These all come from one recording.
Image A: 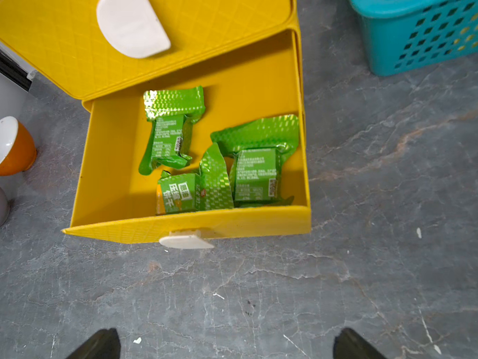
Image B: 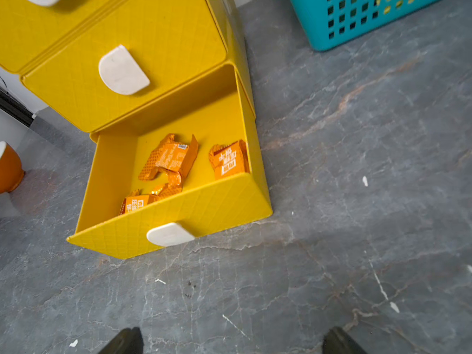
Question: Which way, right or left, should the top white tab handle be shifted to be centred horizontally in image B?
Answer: right

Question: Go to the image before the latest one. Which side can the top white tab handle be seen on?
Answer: left

